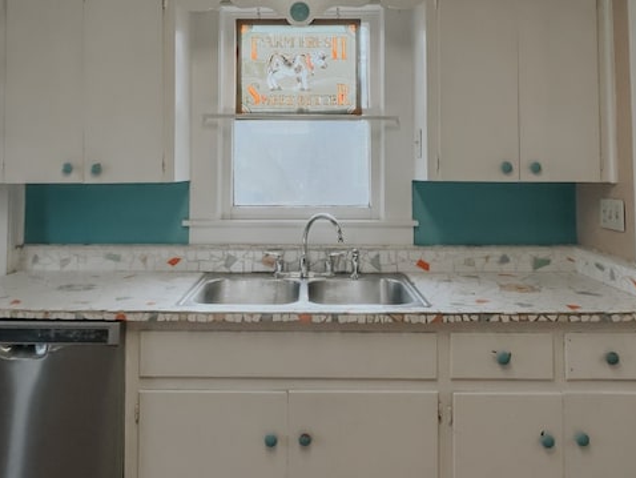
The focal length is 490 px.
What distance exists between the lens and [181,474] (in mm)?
1593

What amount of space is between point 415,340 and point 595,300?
25.3 inches

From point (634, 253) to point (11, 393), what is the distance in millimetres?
2143

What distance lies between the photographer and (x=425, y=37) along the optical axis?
6.22ft

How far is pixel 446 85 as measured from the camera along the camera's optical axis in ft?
6.17

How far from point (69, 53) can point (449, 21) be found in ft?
4.87

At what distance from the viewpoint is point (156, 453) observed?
5.23 feet

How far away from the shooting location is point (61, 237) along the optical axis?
2.26 m

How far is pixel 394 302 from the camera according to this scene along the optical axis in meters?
2.05

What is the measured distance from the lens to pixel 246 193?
2312 millimetres

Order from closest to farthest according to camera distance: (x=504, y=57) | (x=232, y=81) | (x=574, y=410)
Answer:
(x=574, y=410) → (x=504, y=57) → (x=232, y=81)

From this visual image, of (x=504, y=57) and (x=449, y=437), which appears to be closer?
(x=449, y=437)

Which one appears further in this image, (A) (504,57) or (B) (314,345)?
(A) (504,57)

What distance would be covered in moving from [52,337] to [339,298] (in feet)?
3.52

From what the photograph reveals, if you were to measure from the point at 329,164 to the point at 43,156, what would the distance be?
3.91 feet

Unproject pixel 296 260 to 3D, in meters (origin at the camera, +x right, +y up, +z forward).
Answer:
(-0.10, -0.09, 2.19)

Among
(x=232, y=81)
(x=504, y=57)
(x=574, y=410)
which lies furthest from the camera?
(x=232, y=81)

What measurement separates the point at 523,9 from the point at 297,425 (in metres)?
1.72

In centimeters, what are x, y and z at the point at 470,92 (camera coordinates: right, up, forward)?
(59, 57, 188)

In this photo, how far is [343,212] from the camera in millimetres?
2284

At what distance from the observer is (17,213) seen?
7.25 feet

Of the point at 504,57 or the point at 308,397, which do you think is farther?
the point at 504,57

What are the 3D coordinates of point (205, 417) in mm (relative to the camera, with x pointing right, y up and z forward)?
(-352, -557, 1586)
